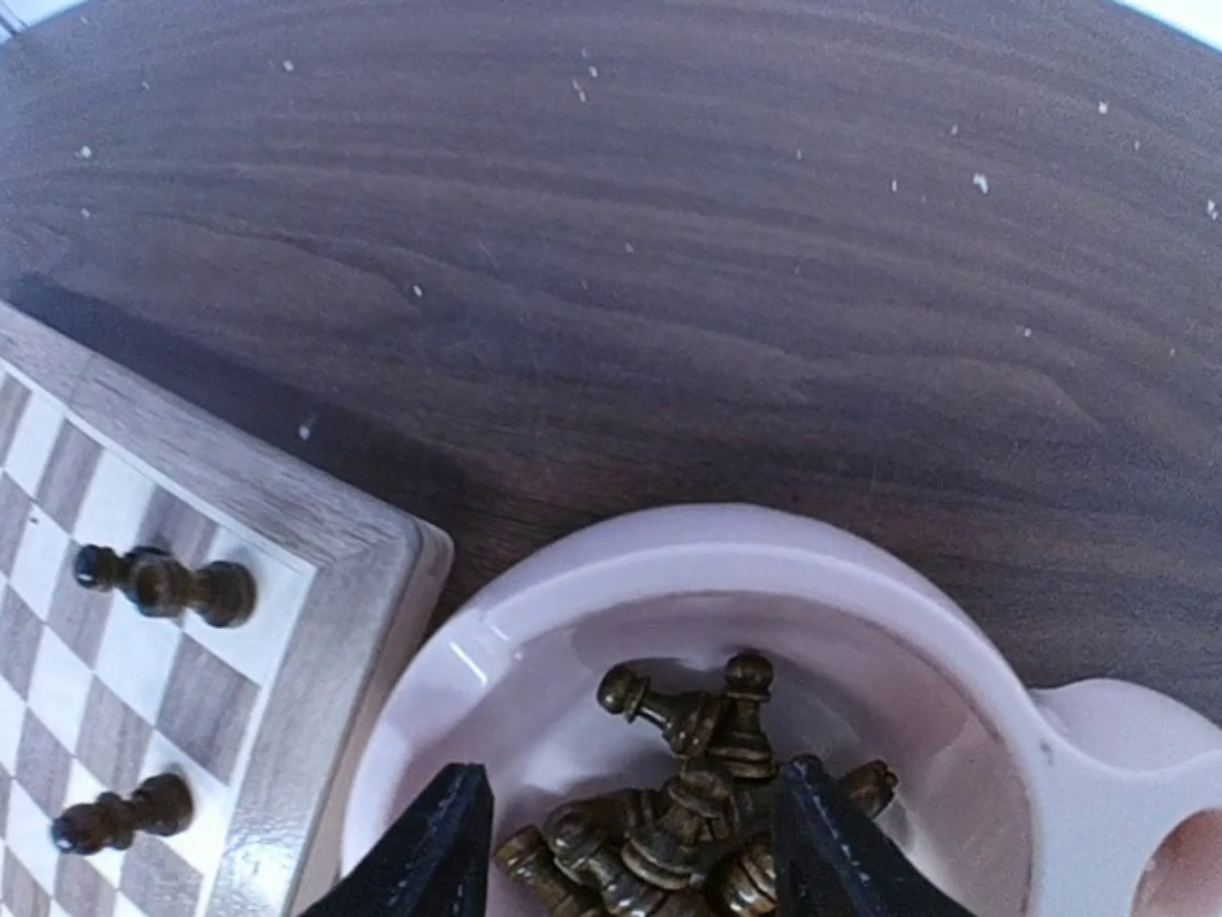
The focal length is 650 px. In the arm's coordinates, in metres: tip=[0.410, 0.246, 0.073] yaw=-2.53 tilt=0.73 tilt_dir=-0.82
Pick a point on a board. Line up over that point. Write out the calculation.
Board: at (256, 711)
Going straight down, the gripper lands at: (657, 750)
Gap right in the picture ≈ -0.094 m
Gap up in the picture ≈ 0.005 m
Picture right, in the arm's axes = (cos(yaw), sin(yaw)) = (cos(-2.53), sin(-2.53)) = (-0.819, -0.574)
Picture up, in the arm's axes = (-sin(yaw), cos(yaw)) = (0.574, -0.819)
Move = gap right · picture right + gap up · picture up = -0.094 · (-0.819, -0.574) + 0.005 · (0.574, -0.819) = (0.080, 0.050) m
New position = tip + move = (0.410, 0.246) + (0.080, 0.050) = (0.490, 0.296) m
Length of the move = √(0.080² + 0.050²) = 0.094 m
Lined up to begin with (within 0.02 m)? 0.094 ≥ 0.02, so no
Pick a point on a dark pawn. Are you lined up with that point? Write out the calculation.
Dark pawn: at (159, 807)
Going straight down, the gripper lands at: (657, 750)
Gap right in the picture ≈ -0.120 m
Gap up in the picture ≈ -0.023 m
Picture right, in the arm's axes = (cos(yaw), sin(yaw)) = (cos(-2.53), sin(-2.53)) = (-0.819, -0.574)
Picture up, in the arm's axes = (-sin(yaw), cos(yaw)) = (0.574, -0.819)
Move = gap right · picture right + gap up · picture up = -0.120 · (-0.819, -0.574) + (-0.023) · (0.574, -0.819) = (0.085, 0.088) m
New position = tip + move = (0.410, 0.246) + (0.085, 0.088) = (0.495, 0.334) m
Length of the move = √(0.085² + 0.088²) = 0.122 m
Lined up (within 0.02 m)? 0.122 ≥ 0.02, so no
